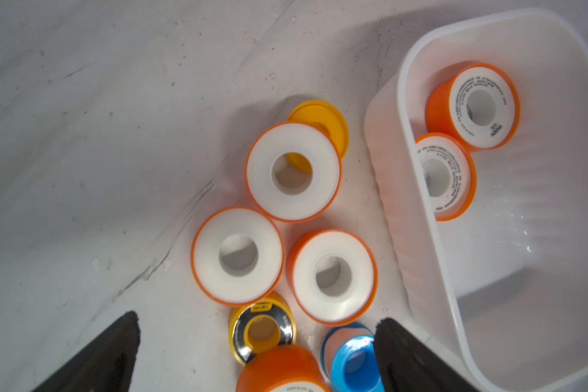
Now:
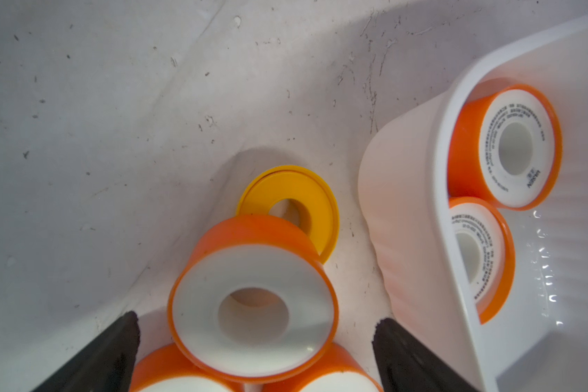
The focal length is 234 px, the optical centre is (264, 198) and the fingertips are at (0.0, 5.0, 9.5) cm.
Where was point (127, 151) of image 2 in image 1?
[223, 88]
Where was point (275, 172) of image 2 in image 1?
[309, 105]
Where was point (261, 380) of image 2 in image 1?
[292, 221]
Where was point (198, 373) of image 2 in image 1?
[256, 209]
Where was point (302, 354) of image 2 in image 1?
[318, 205]
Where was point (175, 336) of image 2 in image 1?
[246, 183]
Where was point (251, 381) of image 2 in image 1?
[286, 222]
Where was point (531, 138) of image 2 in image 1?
[494, 101]
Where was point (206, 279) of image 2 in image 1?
[268, 146]
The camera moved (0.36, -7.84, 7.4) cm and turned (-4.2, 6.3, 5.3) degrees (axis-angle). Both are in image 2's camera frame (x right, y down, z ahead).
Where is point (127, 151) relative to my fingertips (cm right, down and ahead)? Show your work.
In image 1: (223, 88)
Lens distortion: small, but non-square pixels can throw off triangulation
Depth by eye ≈ 12.0 cm
Right of the camera = (x - centre x) * depth / focal length = (127 - 264) * 12.0 / 234 = -7.0 cm
Down from the camera = (y - centre y) * depth / focal length = (151 - 198) * 12.0 / 234 = -2.4 cm
From the fingertips = (right, down, depth) - fingertips = (-7.0, -2.4, 12.0) - (0.0, 5.0, 9.5) = (-7.0, -7.4, 2.5) cm
Is that point where the fingertips would close? no
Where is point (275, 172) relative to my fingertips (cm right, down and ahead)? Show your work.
In image 1: (309, 105)
Lens distortion: small, but non-square pixels can throw off triangulation
Depth by eye ≈ 12.0 cm
Right of the camera = (x - centre x) * depth / focal length = (275 - 264) * 12.0 / 234 = 0.6 cm
Down from the camera = (y - centre y) * depth / focal length = (172 - 198) * 12.0 / 234 = -1.3 cm
From the fingertips = (right, down, depth) - fingertips = (0.6, -1.3, 12.0) - (0.0, 5.0, 9.5) = (0.6, -6.3, 2.5) cm
Is that point where the fingertips would close? no
